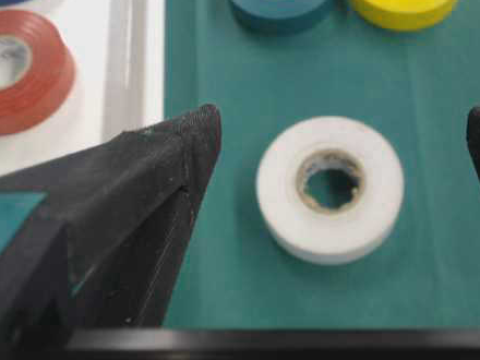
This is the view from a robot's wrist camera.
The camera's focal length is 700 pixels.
Q1. What's the grasp width for the white roll at pixel 321,235?
A1. Roughly 0.077 meters

Q2. Identify the one closer to the camera: the white roll at pixel 321,235 or the yellow roll at pixel 392,4.
A2. The white roll

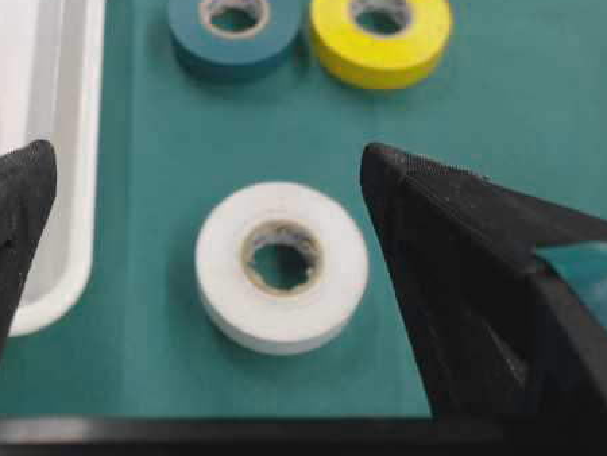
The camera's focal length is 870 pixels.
Q3. Identify the one closer to the camera: the white roll at pixel 273,321 or the yellow roll at pixel 368,58.
A3. The white roll

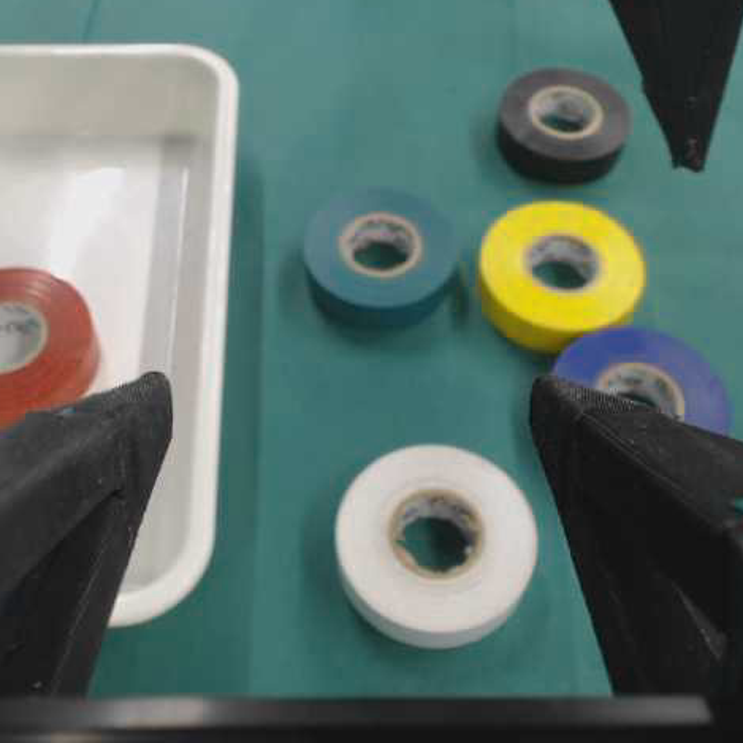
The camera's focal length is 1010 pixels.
Q4. Identify the one closer to the camera: the yellow roll at pixel 539,316 or the white roll at pixel 423,607.
A4. The white roll

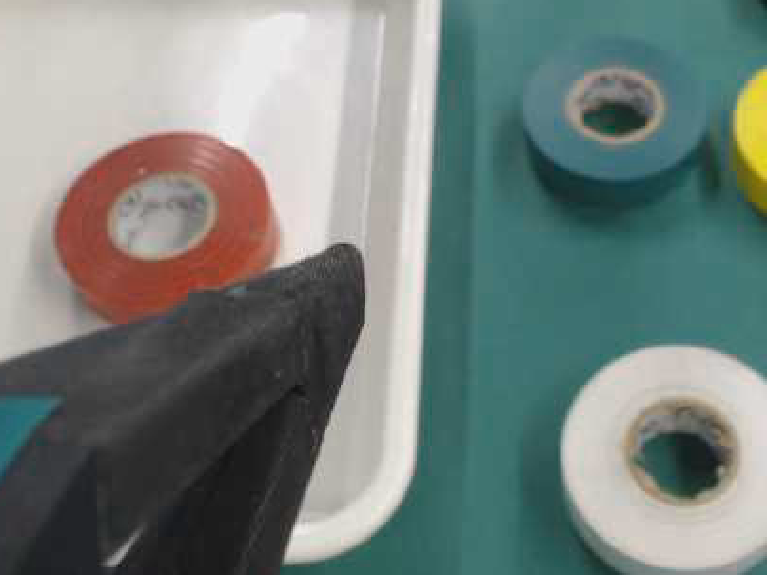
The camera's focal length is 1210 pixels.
Q5. Identify the one closer to the camera: the white roll at pixel 663,537 or the teal roll at pixel 615,109.
A5. The white roll

